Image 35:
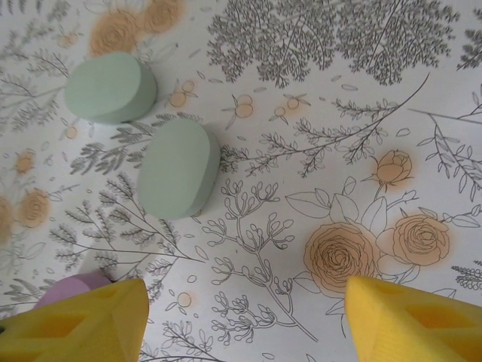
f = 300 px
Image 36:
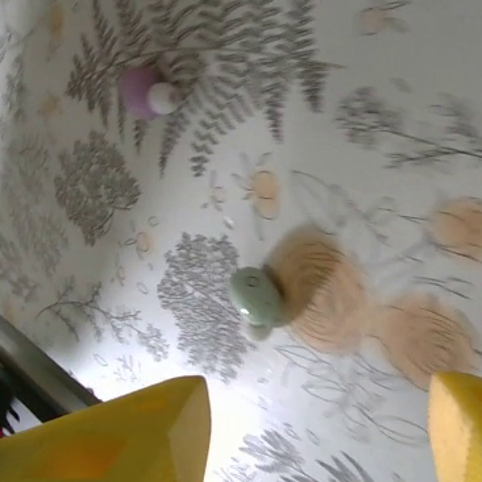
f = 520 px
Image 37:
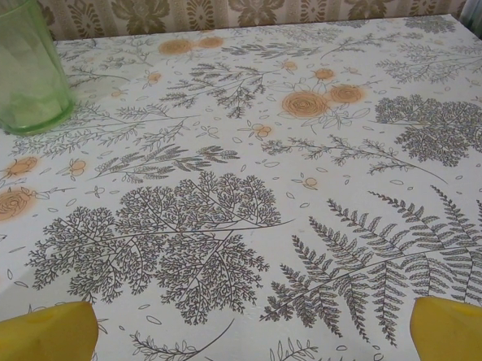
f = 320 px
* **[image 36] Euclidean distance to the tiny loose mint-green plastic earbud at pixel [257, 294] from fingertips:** 9cm.
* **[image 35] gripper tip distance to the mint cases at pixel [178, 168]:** 9cm.
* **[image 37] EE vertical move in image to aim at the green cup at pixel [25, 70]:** Up.
